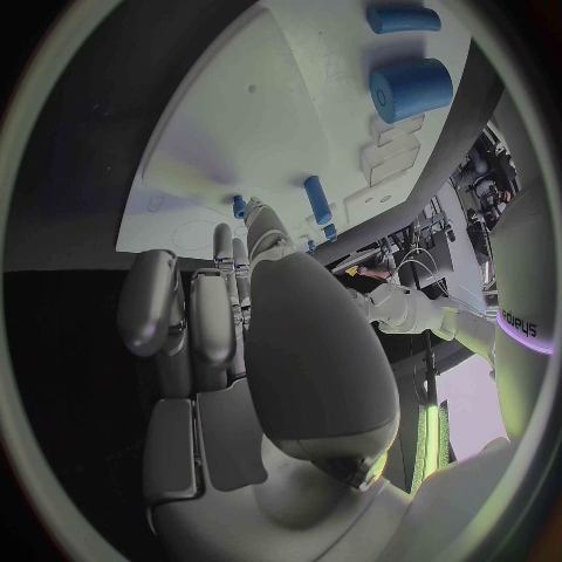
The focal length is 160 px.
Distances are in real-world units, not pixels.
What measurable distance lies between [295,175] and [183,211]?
11.5 cm

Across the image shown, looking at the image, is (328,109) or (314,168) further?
(314,168)

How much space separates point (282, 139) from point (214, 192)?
0.230 feet

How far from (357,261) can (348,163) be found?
6.453 ft

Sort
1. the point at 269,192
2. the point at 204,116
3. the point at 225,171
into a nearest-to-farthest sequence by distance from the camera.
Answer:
the point at 204,116 → the point at 225,171 → the point at 269,192

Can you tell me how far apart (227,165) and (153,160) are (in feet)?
0.184

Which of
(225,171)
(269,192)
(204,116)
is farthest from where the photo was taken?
(269,192)

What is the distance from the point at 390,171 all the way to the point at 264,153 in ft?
0.501

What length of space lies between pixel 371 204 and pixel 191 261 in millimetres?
320

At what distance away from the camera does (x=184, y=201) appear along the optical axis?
123 mm

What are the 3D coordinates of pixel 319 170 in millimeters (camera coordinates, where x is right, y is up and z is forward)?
(44, 92, 147)

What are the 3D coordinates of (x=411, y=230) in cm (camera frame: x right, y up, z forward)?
(70.8, 21.0, 63.6)

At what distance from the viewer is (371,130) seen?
0.347ft

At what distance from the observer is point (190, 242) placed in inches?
7.36

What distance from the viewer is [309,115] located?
90 mm

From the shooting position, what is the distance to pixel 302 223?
24.7cm

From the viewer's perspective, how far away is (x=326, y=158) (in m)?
0.134

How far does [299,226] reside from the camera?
0.255m

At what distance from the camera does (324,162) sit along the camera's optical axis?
13.8 cm

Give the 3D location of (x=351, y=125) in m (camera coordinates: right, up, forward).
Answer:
(0.064, 0.106, 0.102)

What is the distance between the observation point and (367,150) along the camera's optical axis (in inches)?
5.04

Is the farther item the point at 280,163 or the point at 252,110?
the point at 280,163

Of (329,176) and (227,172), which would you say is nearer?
(227,172)
